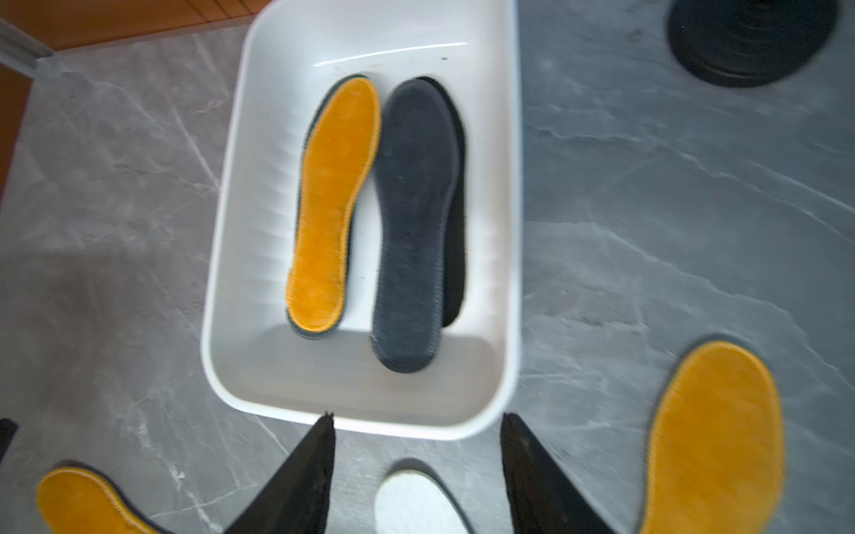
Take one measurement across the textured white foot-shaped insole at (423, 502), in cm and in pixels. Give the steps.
True size ~ 6.6 cm
Edges: (375, 502), (451, 502)
Size in the image = 451 - 375 = 76 px
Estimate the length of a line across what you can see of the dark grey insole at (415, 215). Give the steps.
True size ~ 26.4 cm
Edges: (409, 372), (422, 79)
Size in the image = sqrt((422 - 409)**2 + (372 - 79)**2) = 293 px
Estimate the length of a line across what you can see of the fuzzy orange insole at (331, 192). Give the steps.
True size ~ 24.4 cm
Edges: (302, 333), (355, 77)
Size in the image = sqrt((355 - 302)**2 + (333 - 77)**2) = 261 px
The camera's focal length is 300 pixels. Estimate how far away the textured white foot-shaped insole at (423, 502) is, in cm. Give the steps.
Depth = focal length * true size / size in the image = 300 * 6.6 / 76 = 26.1 cm
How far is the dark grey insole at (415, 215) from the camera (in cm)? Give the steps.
Depth = focal length * true size / size in the image = 300 * 26.4 / 293 = 27.0 cm
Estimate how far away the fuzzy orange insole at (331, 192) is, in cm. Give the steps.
Depth = focal length * true size / size in the image = 300 * 24.4 / 261 = 28.0 cm
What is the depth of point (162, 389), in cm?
33.4
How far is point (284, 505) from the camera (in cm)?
6.2
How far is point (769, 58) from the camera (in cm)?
24.5
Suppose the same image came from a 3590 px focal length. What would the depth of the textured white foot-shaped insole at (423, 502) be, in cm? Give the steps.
Depth = focal length * true size / size in the image = 3590 * 6.6 / 76 = 311.8 cm
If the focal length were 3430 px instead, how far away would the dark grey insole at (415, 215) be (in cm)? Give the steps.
Depth = focal length * true size / size in the image = 3430 * 26.4 / 293 = 309.1 cm
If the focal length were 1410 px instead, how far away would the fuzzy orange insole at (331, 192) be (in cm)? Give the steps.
Depth = focal length * true size / size in the image = 1410 * 24.4 / 261 = 131.8 cm
